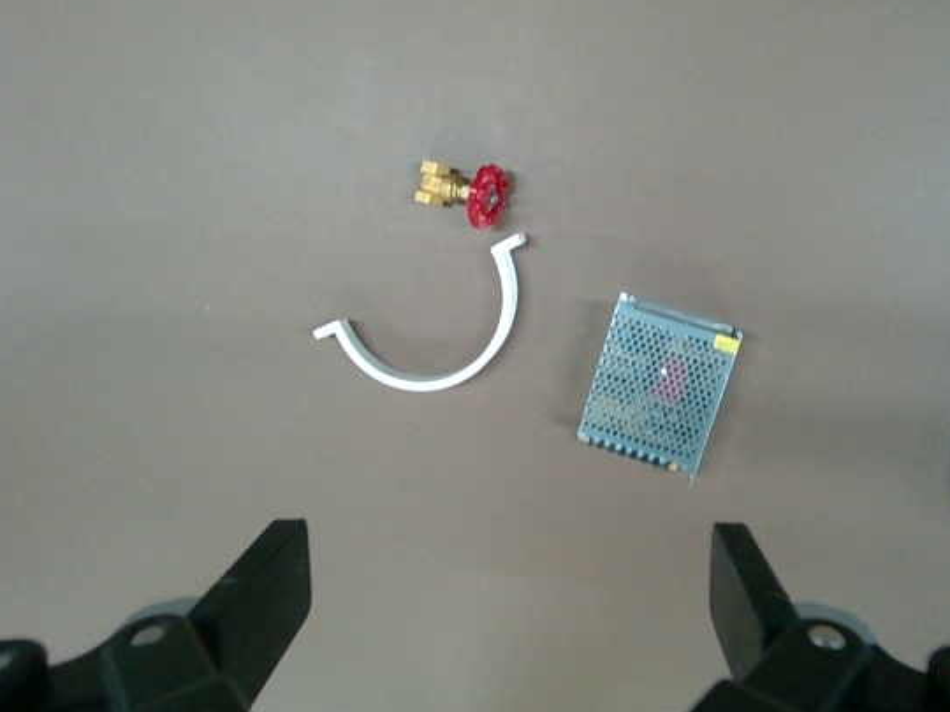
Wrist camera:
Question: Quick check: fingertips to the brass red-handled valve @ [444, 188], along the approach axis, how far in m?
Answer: 0.399 m.

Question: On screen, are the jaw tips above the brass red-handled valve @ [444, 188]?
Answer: No.

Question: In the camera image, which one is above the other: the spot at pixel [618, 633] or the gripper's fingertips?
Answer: The gripper's fingertips.

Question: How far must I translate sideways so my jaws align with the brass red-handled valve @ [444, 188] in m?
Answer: 0.078 m left.

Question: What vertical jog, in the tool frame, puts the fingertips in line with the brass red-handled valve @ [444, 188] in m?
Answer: 0.120 m up.

